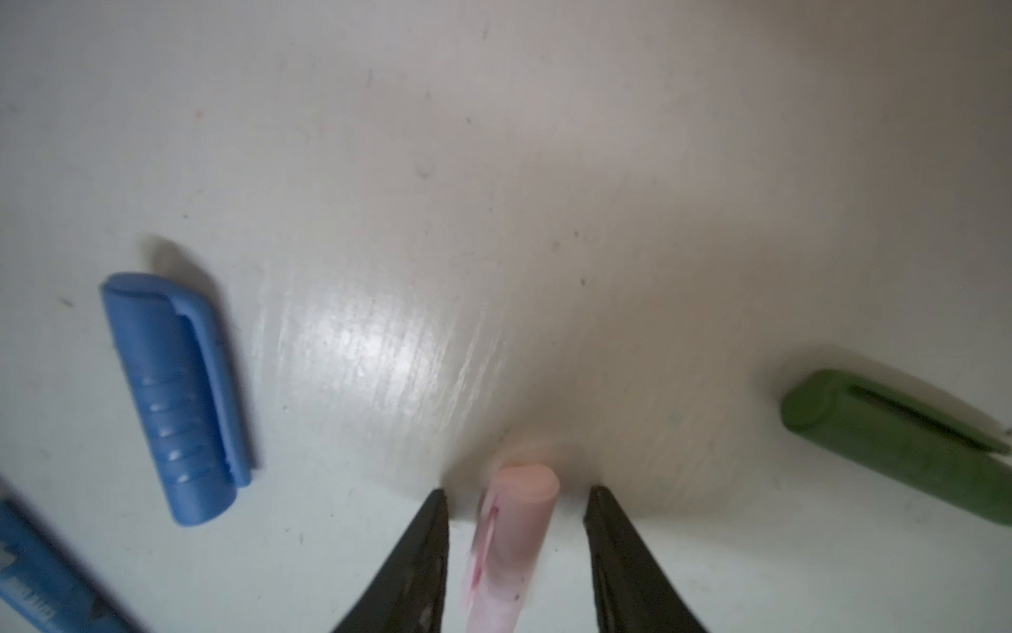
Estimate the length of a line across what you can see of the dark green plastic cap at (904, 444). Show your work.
True span ≈ 1.7 cm
Edge pixels: (890, 477), (923, 402)
Apparent span = sqrt((923 - 890)^2 + (477 - 402)^2) = 82 px
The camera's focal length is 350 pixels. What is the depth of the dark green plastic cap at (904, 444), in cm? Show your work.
Depth = focal length * true span / apparent span = 350 * 1.7 / 82 = 7.3 cm
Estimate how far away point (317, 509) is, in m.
0.098
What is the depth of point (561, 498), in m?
0.095
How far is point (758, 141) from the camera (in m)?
0.068
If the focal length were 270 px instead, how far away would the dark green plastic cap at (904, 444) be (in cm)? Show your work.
Depth = focal length * true span / apparent span = 270 * 1.7 / 82 = 5.6 cm
